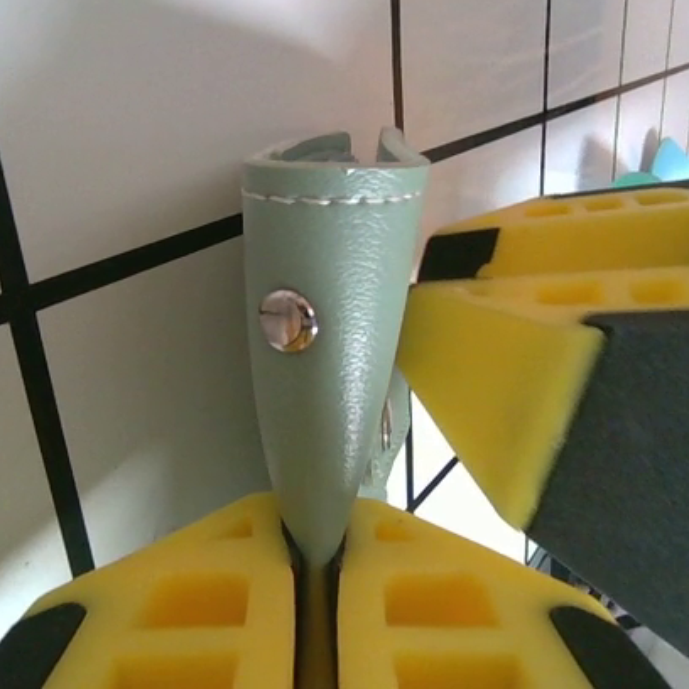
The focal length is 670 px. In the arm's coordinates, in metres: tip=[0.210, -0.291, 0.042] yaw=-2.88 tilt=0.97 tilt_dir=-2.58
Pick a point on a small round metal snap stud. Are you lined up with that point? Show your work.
Small round metal snap stud: pixel (287, 320)
Spot straight below the gripper: (159, 465)
Error right in the image ≈ -0.018 m, after correcting for the viewing angle (in raw pixels, the point is right of the landing spot)
Error up in the image ≈ 0.036 m
Image right, in the arm's axes = (cos(yaw), sin(yaw)) = (cos(-2.88), sin(-2.88)) = (-0.966, -0.259)
Image up, in the arm's axes = (-sin(yaw), cos(yaw)) = (0.259, -0.966)
Move = error right × image right + error up × image up = -0.018 × (-0.966, -0.259) + 0.036 × (0.259, -0.966) = (0.027, -0.030) m
Target = tip + move = (0.210, -0.291) + (0.027, -0.030) = (0.237, -0.321) m
Distance to move = √(0.027² + (-0.030)²) = 0.040 m
Lined up (within 0.02 m)? 0.040 ≥ 0.02, so no
